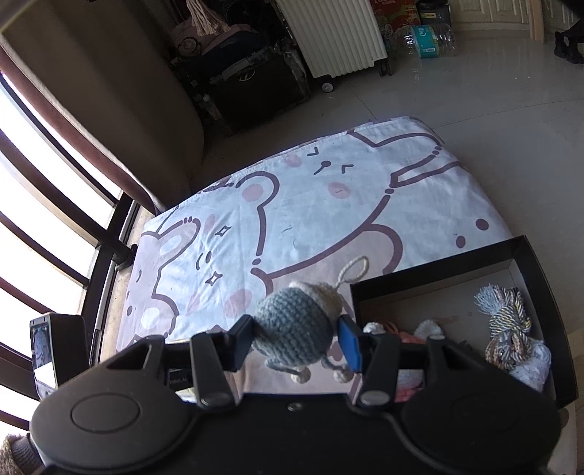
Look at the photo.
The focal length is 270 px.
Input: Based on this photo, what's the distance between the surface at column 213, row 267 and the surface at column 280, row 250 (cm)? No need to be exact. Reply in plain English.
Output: The direct distance between the surface at column 213, row 267 and the surface at column 280, row 250 works out to 13 cm.
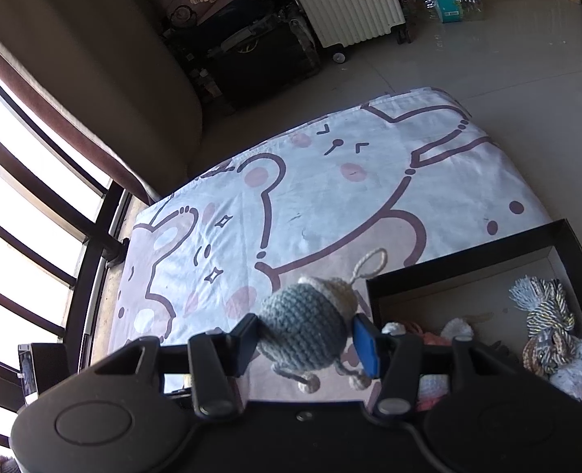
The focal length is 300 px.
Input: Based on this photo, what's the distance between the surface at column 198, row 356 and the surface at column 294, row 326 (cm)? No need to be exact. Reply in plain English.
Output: The direct distance between the surface at column 198, row 356 and the surface at column 294, row 326 works out to 5 cm.
